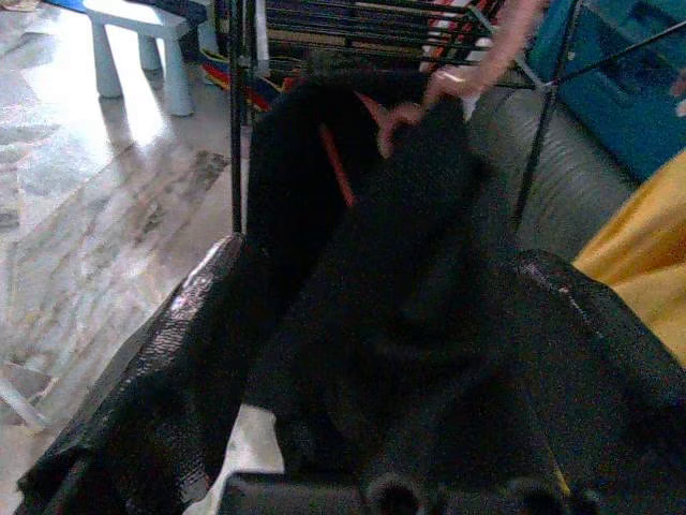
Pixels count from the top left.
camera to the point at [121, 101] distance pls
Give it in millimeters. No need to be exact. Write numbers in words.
one thousand three hundred fifty-four millimetres
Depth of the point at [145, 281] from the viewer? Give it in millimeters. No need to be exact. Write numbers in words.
nine hundred fifty millimetres
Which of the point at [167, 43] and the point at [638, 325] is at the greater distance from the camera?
the point at [167, 43]
